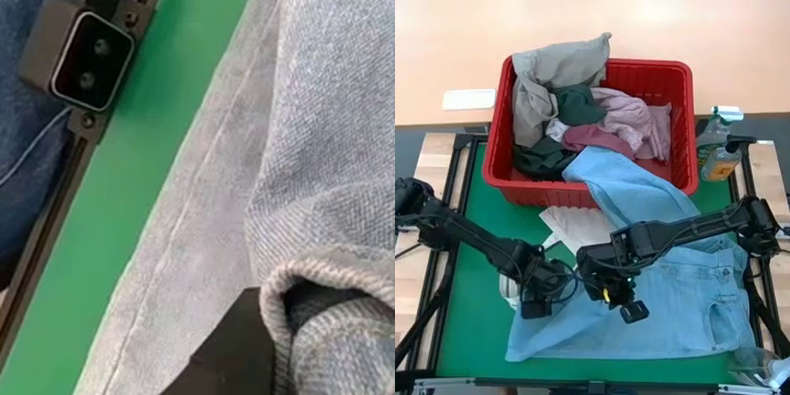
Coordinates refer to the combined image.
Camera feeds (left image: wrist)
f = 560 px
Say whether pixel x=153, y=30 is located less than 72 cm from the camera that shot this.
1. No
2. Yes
2. Yes
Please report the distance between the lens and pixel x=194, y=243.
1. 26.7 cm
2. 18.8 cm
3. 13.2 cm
1. 26.7 cm
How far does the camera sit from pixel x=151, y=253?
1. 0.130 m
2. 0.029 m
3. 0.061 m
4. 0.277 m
4. 0.277 m
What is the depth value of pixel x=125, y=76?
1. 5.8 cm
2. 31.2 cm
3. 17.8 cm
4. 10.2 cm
2. 31.2 cm
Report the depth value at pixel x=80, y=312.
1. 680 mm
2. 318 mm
2. 318 mm
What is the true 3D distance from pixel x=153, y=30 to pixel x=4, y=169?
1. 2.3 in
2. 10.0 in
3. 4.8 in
3. 4.8 in
